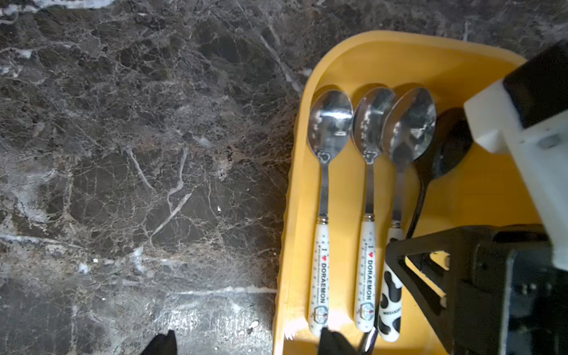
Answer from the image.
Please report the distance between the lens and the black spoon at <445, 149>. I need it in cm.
23.6

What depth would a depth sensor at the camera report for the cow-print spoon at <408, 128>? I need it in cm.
21.7

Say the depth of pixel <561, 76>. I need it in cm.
13.8

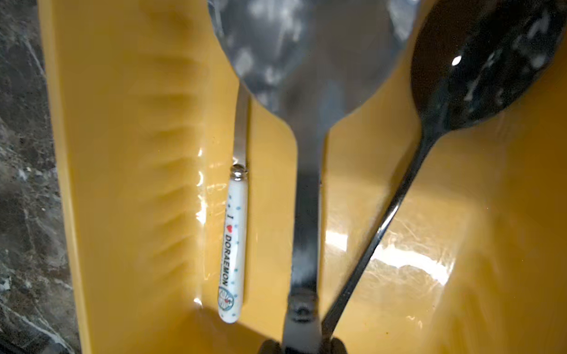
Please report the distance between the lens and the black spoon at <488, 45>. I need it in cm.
9.2

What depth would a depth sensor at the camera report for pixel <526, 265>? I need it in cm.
10.0

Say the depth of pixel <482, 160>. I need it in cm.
11.6

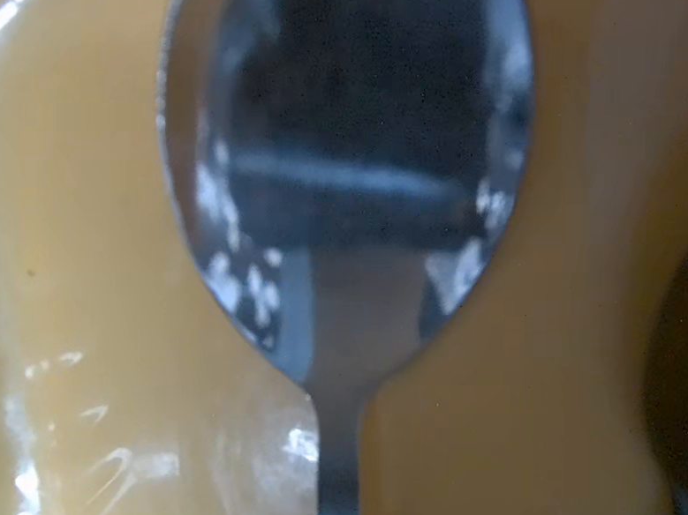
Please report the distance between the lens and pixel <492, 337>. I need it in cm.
7.2

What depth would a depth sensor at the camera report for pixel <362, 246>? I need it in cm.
6.9

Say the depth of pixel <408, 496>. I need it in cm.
7.9

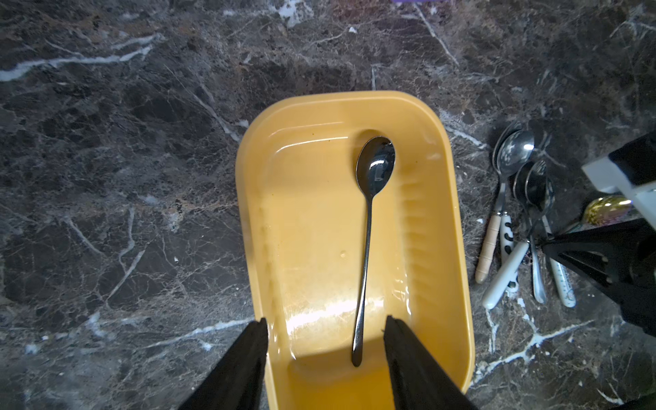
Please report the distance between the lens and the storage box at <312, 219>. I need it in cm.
22.0

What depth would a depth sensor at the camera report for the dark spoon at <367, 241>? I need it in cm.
22.9

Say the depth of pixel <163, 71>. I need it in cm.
19.6

